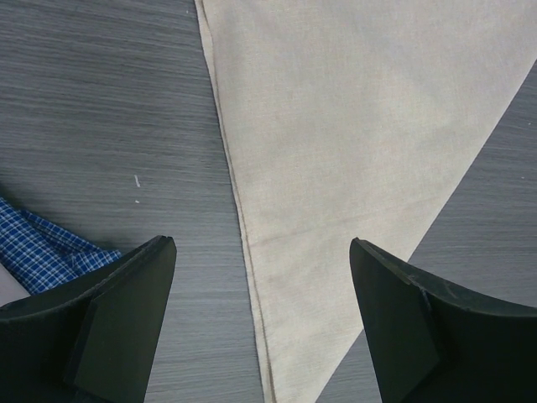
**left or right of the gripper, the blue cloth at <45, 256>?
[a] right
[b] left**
b

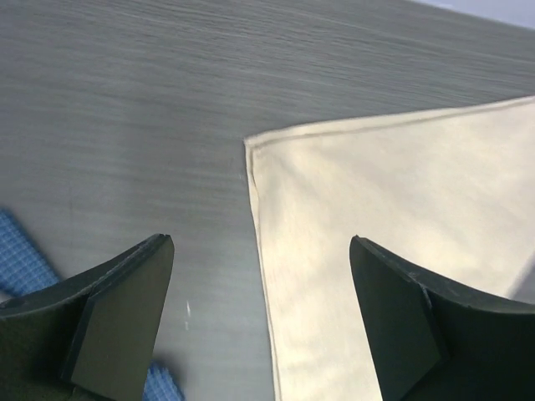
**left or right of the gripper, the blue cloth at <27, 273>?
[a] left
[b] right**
a

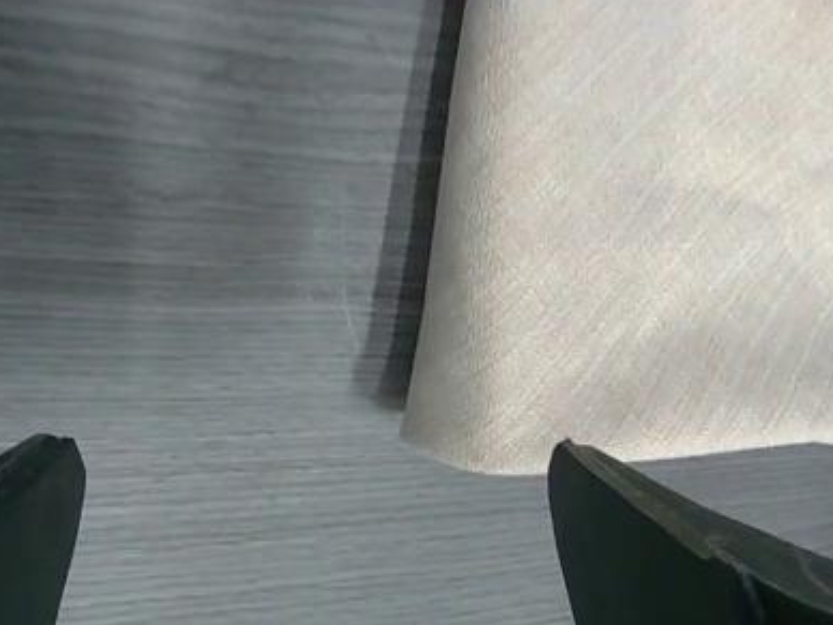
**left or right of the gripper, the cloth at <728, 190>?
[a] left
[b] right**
b

